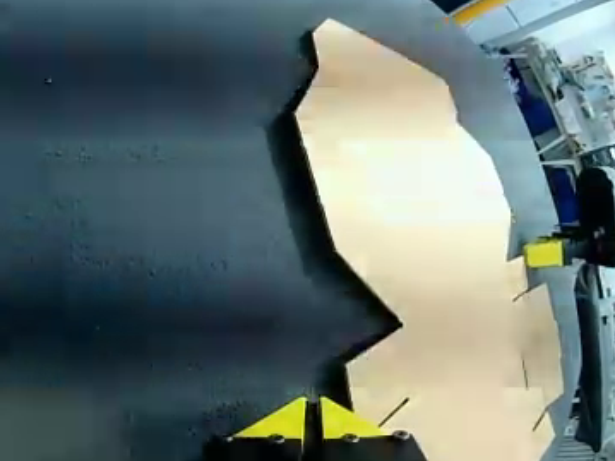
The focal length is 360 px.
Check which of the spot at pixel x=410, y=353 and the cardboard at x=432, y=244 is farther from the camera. the cardboard at x=432, y=244
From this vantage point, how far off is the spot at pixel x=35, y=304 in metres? 0.074 m
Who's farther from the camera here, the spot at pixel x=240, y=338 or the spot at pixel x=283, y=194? the spot at pixel x=283, y=194
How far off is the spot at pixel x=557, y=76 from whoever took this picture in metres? 3.328 m
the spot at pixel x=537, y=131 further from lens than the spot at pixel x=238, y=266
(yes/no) yes
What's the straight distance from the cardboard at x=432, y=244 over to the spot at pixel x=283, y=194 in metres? 0.106 m
